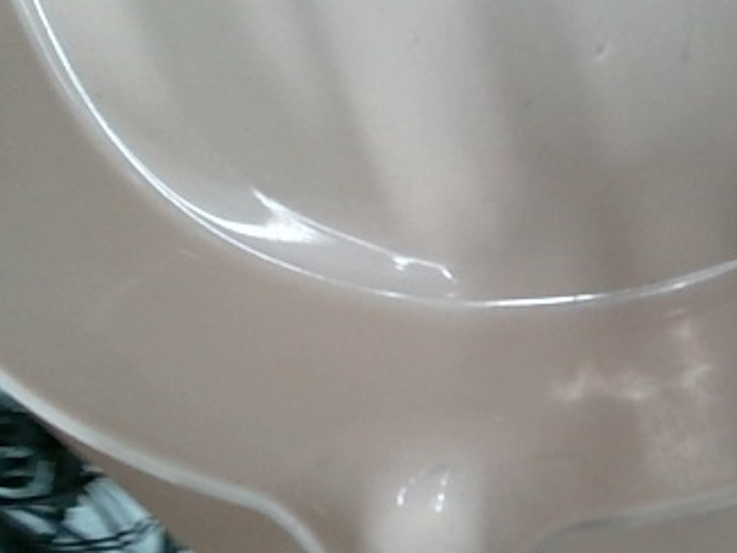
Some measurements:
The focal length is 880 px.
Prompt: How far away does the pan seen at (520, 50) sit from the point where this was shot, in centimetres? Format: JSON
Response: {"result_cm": 18.1}

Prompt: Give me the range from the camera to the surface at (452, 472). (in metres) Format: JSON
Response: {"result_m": 0.158}

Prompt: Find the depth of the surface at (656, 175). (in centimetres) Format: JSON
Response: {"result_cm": 18.4}

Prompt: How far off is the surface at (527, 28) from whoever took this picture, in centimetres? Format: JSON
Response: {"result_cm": 17.9}

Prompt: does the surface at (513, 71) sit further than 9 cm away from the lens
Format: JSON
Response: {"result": true}

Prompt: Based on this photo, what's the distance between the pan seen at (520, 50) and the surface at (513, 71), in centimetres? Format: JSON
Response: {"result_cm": 0.4}

